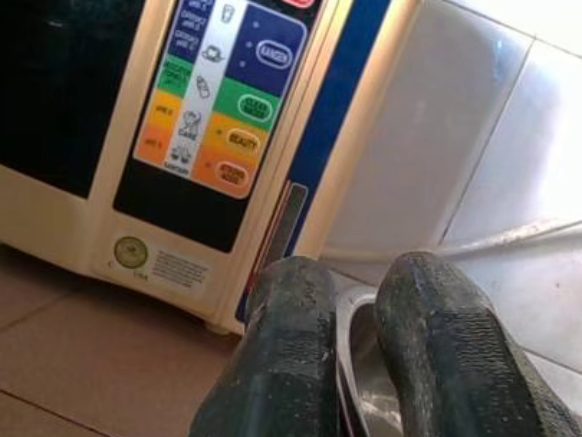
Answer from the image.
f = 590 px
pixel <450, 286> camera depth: 3 in
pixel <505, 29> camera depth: 19 in
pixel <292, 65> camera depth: 12 in
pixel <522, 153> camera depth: 19 in
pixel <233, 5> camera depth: 12 in
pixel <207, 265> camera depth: 13 in
